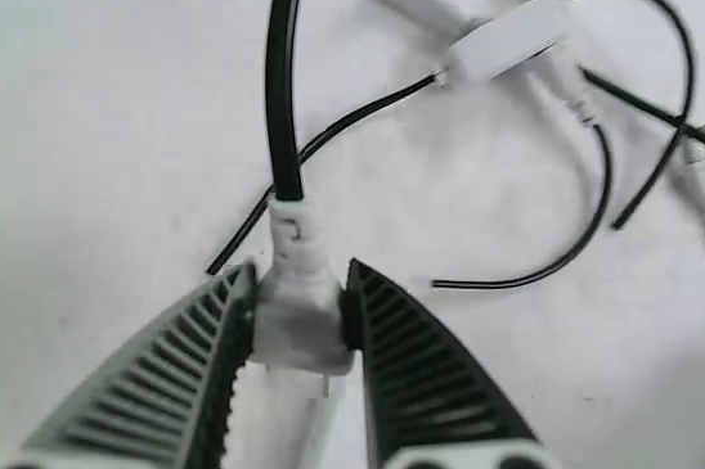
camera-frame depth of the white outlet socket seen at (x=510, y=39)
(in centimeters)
I'd estimate 22.9 centimeters.
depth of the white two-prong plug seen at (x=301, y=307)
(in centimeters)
I'd estimate 11.8 centimeters.
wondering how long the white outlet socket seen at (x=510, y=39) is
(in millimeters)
52 millimeters.
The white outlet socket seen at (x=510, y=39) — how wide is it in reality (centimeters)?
Maybe 2.0 centimeters.
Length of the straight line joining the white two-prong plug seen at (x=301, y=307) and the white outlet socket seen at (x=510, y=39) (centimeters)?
Somewhere around 15.9 centimeters.
